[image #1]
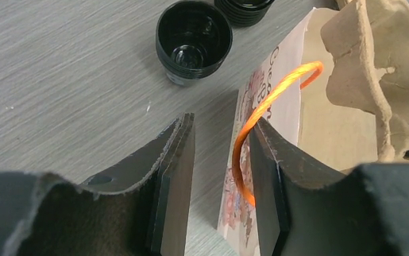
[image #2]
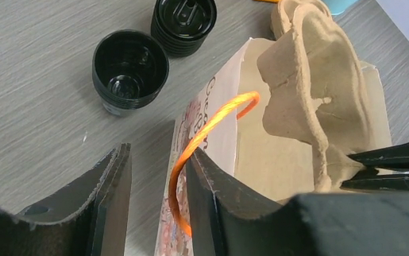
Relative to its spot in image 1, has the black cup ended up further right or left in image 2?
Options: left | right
left
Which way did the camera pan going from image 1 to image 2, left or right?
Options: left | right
right
